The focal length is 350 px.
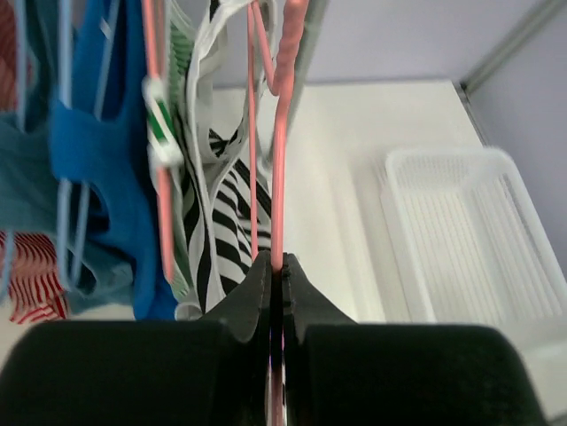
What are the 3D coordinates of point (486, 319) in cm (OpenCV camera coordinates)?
(35.8, 18.2, 60.6)

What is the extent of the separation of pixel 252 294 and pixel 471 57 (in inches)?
35.08

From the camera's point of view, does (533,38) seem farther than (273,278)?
Yes

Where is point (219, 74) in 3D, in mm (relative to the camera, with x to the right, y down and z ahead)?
(-120, -259, 627)

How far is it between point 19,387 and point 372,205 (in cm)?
64.4

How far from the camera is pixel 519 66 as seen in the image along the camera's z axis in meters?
0.740

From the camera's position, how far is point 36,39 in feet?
0.946

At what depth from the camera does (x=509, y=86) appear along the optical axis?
768 mm

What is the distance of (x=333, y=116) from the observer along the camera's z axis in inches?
27.68

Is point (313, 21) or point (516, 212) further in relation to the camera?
point (516, 212)

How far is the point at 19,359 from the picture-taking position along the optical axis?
3.2 cm

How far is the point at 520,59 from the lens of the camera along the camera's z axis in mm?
736

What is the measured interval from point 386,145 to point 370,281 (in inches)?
11.35

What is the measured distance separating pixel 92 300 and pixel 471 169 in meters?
0.675

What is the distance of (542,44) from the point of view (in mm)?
691

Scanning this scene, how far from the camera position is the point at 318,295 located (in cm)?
9.6

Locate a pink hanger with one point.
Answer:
(279, 142)

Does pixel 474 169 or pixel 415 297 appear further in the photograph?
pixel 474 169
